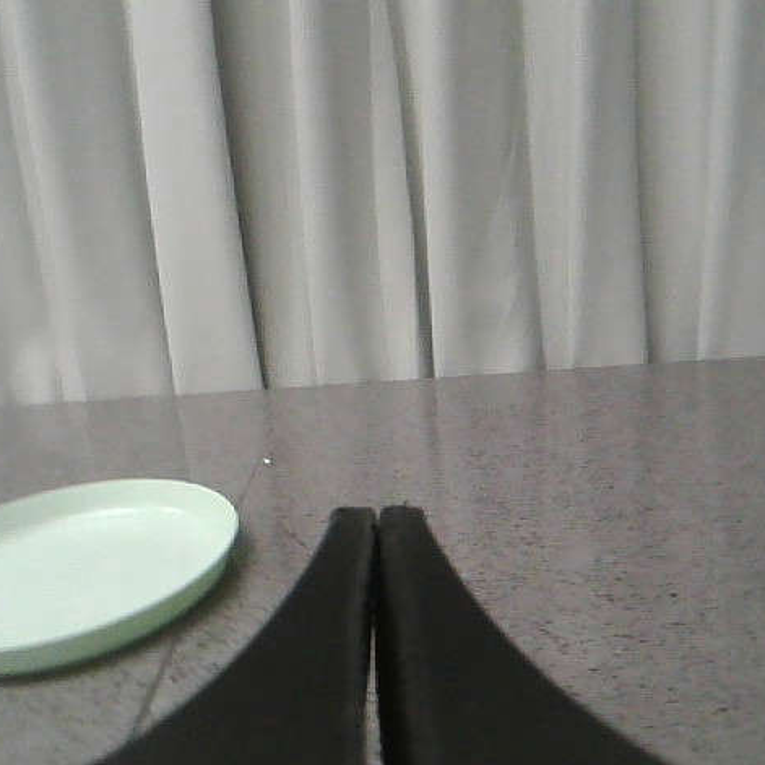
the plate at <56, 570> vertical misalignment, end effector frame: down: 20.9 cm
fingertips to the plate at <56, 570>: 40.4 cm
